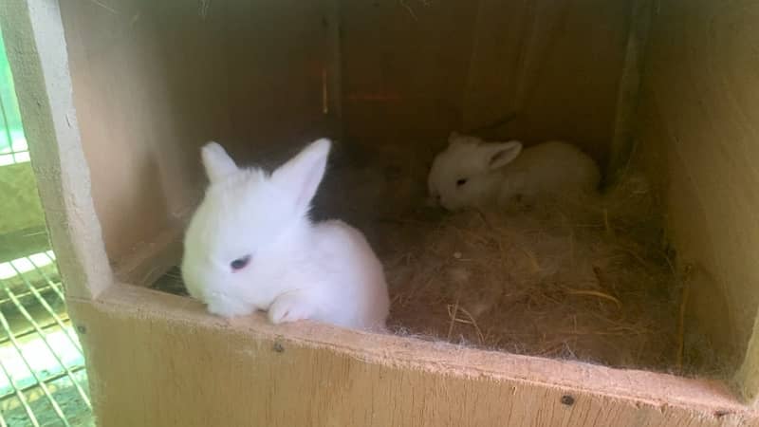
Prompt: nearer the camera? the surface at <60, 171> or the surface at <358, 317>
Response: surface at <60, 171>

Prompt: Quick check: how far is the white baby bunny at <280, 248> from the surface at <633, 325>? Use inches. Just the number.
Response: 7.9

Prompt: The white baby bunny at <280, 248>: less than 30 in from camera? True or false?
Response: true

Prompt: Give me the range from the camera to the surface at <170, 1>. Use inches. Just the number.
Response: 20.5

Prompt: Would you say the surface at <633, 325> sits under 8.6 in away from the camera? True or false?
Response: false

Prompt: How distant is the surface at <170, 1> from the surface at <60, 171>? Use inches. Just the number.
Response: 5.5

